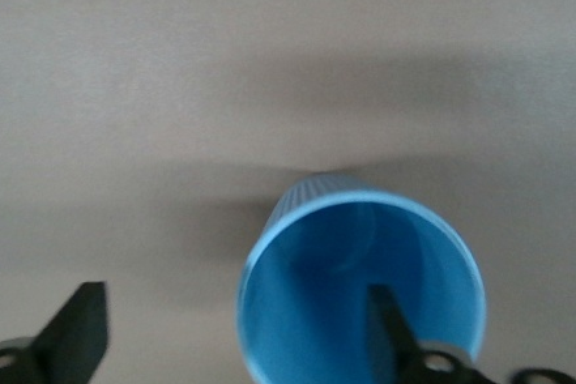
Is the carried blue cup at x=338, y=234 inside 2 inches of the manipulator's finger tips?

no

